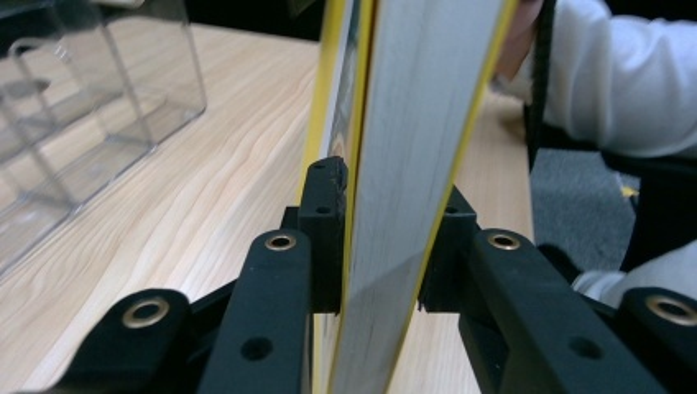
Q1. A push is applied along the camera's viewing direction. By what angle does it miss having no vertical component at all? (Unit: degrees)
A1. 43

